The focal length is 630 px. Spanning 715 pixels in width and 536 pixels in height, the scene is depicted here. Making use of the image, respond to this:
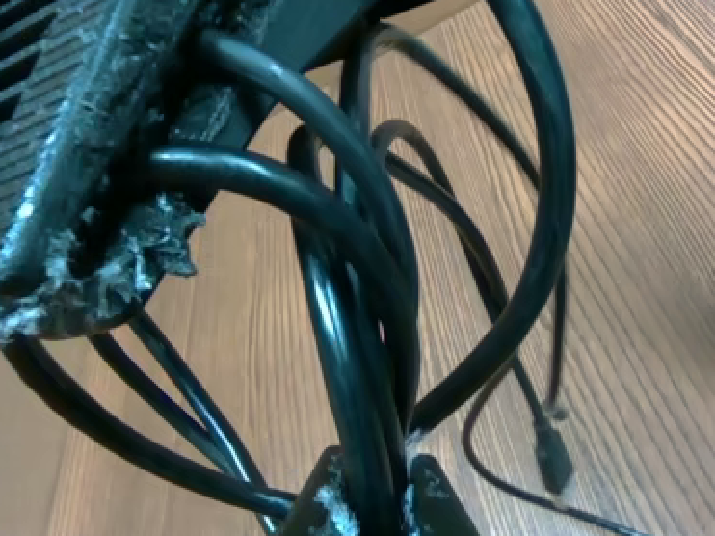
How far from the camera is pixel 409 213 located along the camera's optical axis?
0.627 m

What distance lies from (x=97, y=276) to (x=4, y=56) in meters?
0.030

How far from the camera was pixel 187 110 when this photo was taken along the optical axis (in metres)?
0.070

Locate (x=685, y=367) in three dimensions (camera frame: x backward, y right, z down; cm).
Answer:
(-40.6, 21.9, 6.6)

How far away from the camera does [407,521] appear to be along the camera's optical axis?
7.4 centimetres

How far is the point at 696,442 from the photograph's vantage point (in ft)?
1.241

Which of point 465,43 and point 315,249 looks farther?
point 465,43

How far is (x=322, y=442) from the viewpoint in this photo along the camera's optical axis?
52.9 centimetres

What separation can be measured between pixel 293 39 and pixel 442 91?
2.173ft

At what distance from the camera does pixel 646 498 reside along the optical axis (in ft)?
1.235

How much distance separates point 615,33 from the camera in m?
0.615

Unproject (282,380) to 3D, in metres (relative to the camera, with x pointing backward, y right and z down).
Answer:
(-0.593, -0.069, 0.105)

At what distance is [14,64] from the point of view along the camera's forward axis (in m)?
0.069

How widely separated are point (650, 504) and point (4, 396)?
626 mm

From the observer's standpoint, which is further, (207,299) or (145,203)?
(207,299)

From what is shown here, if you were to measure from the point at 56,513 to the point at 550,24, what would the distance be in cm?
73.5

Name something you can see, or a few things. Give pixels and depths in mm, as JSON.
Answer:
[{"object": "small black plug", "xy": [554, 463], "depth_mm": 418}]

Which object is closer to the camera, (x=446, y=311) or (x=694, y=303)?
(x=694, y=303)
